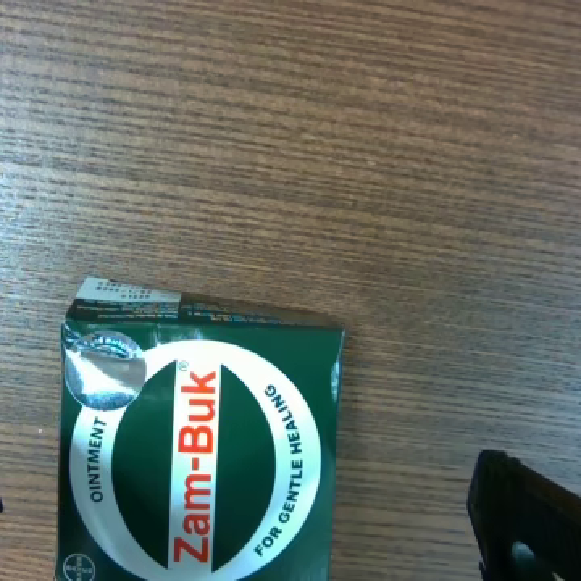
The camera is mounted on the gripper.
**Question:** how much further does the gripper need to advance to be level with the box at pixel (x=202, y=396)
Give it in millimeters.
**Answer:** 22 mm.

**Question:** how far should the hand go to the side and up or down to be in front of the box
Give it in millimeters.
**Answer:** Left by 6 mm, then up by 1 mm.

